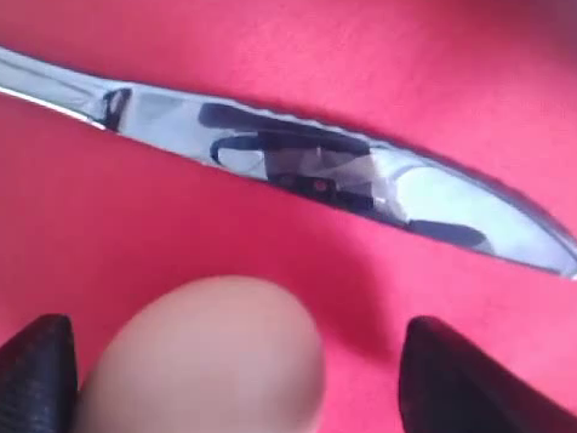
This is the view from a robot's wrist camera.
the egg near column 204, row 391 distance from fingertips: 20 millimetres
